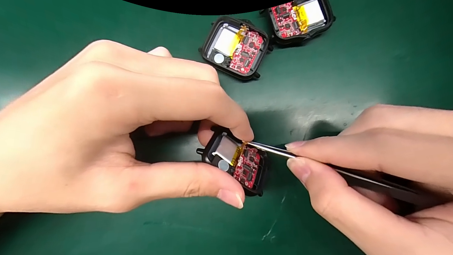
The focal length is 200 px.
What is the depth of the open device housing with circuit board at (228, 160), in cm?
13.1
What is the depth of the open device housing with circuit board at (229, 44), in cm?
14.3
